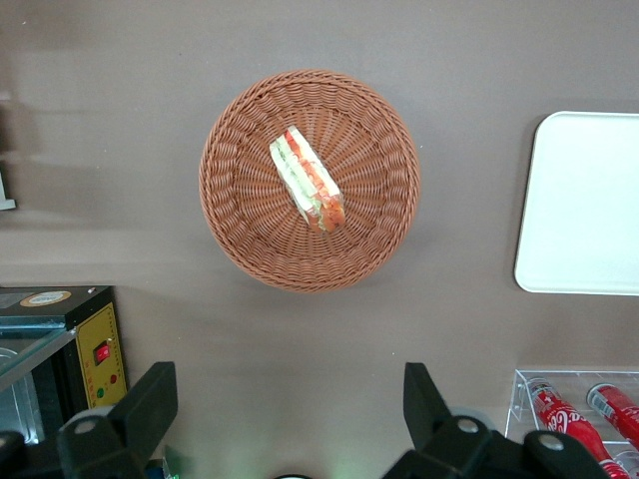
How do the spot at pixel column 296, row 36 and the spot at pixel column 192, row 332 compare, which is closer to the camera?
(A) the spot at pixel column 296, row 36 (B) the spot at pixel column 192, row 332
A
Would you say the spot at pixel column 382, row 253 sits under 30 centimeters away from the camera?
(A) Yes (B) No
B
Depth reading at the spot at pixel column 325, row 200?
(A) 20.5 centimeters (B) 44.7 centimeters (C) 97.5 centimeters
B
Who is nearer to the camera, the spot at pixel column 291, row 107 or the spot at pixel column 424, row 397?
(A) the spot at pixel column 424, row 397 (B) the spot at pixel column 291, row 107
A
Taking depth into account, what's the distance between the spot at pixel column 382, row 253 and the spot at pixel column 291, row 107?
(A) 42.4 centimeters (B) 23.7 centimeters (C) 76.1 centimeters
B
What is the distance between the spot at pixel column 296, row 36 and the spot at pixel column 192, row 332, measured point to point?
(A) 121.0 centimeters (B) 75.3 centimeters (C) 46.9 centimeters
C
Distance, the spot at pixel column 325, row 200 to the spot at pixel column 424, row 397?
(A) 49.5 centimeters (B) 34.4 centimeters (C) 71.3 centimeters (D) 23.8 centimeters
B
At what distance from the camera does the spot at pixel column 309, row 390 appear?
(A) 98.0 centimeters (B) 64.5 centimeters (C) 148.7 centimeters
B
